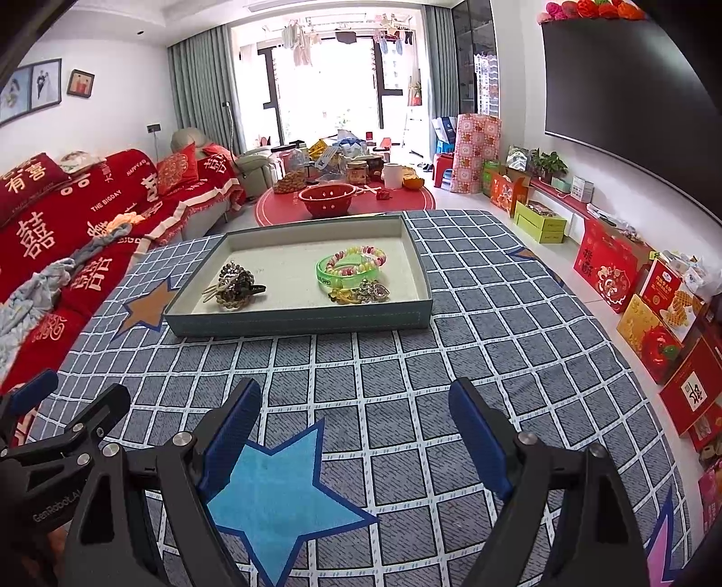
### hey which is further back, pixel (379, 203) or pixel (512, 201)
pixel (512, 201)

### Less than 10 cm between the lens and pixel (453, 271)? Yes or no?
no

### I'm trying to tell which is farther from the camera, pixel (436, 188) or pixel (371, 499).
pixel (436, 188)

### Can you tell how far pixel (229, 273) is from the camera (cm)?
32.9 cm

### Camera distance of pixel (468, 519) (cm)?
13.0 cm

